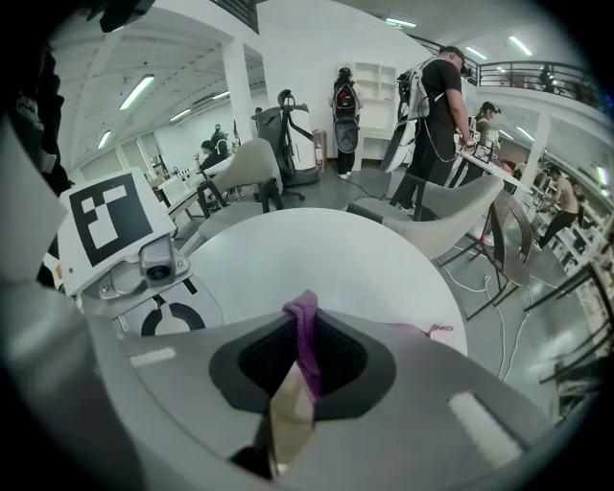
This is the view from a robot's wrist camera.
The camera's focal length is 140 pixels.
How distant is the point at (335, 179) from the purple cloth at (304, 337)? Roughly 2.47 m.
Need to know the nearer one: the point at (365, 190) or the point at (319, 180). The point at (365, 190).
From the camera, how far is the point at (371, 178)? 2.21 m or so.
